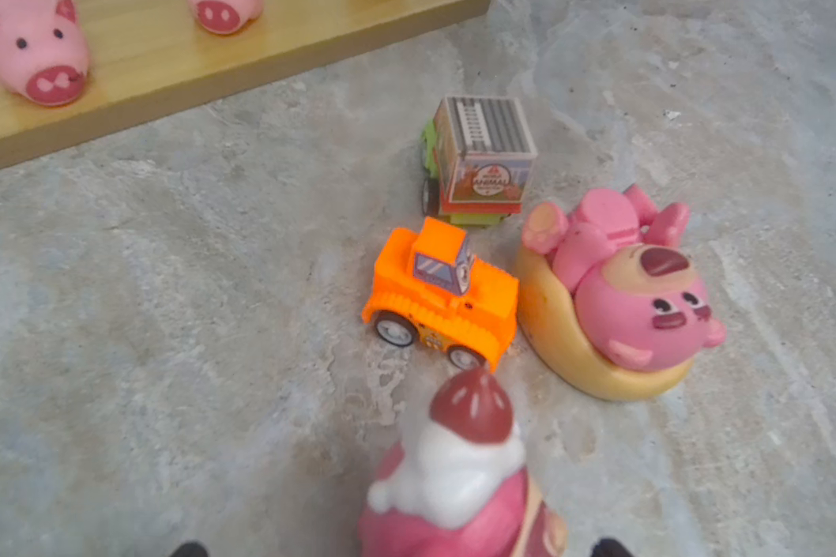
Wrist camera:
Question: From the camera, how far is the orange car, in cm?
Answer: 14.9 cm

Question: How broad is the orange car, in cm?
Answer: 4.1 cm

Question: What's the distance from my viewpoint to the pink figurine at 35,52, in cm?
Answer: 17.4 cm

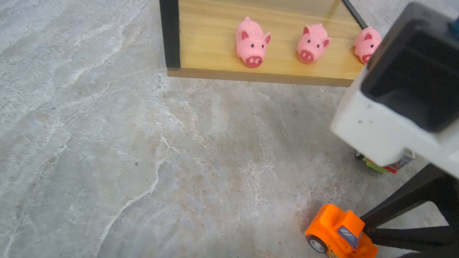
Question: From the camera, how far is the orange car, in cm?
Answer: 14.8 cm

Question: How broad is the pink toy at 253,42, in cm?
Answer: 3.6 cm

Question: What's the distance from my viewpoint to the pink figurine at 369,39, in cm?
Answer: 27.6 cm

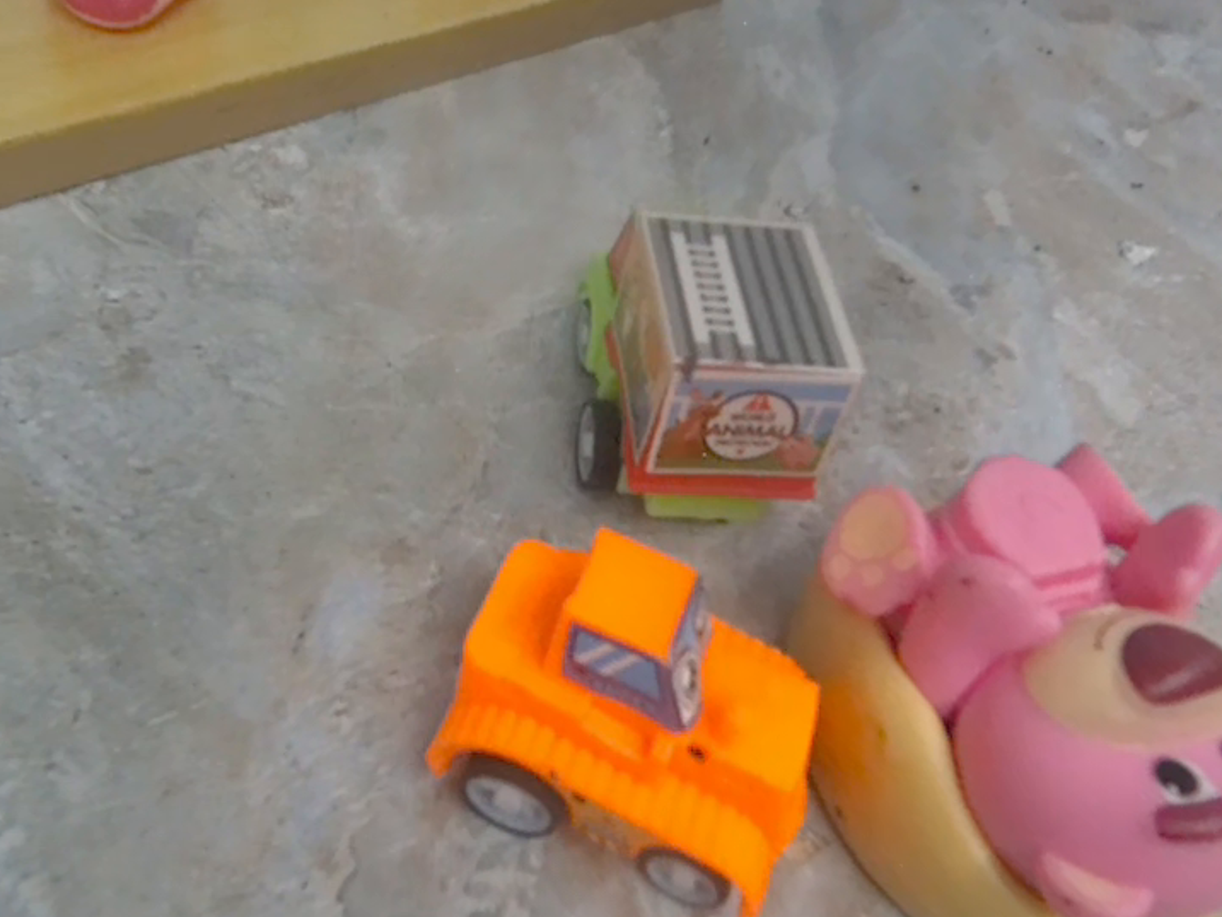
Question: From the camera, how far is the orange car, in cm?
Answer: 12.9 cm

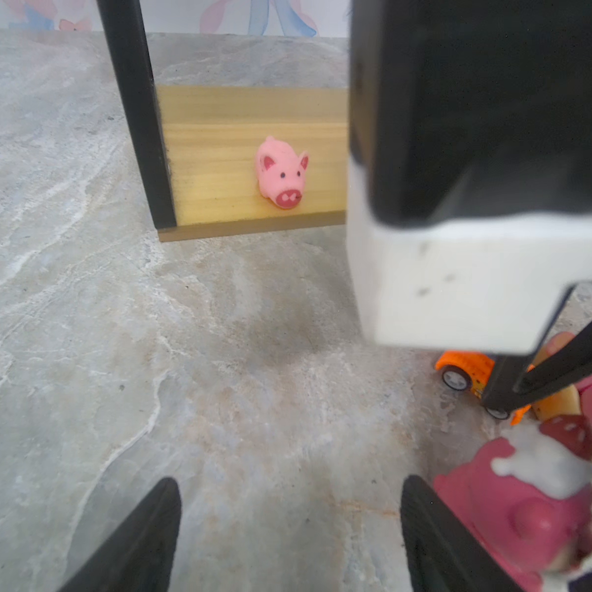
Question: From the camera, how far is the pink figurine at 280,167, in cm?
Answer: 21.0 cm

